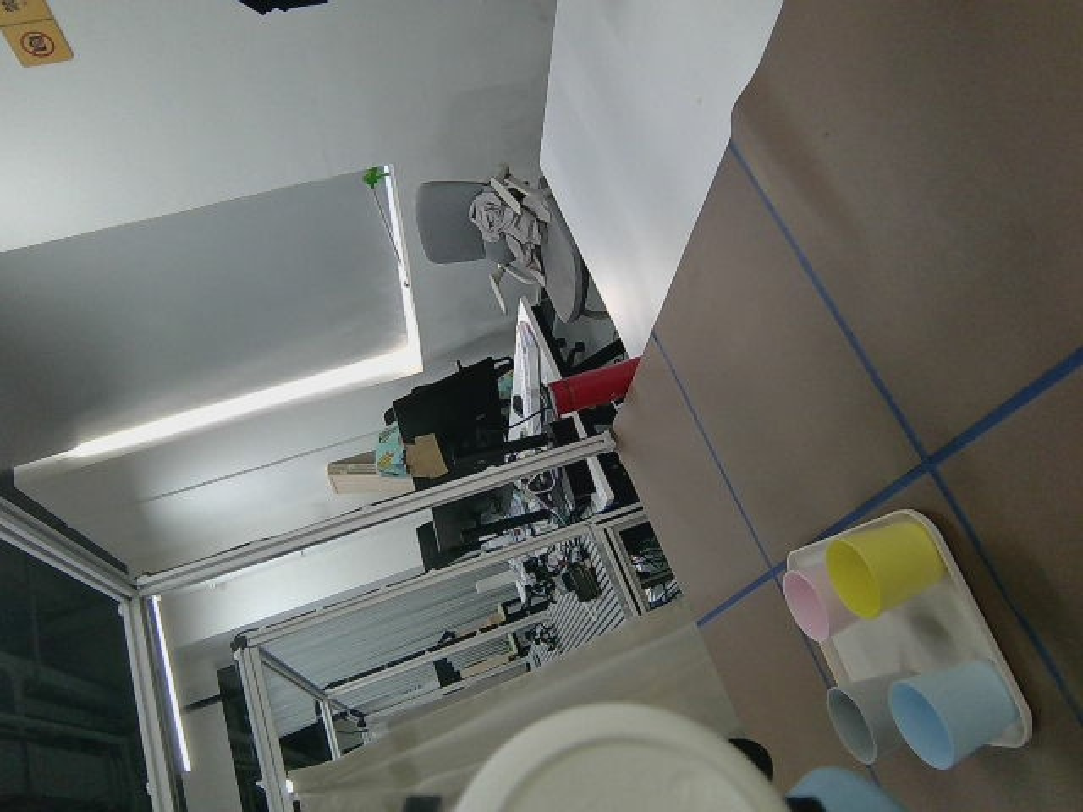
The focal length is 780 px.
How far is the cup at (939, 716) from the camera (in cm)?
67.6
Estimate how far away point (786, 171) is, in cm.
77.3
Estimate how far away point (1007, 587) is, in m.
0.65
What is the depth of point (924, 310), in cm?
65.0
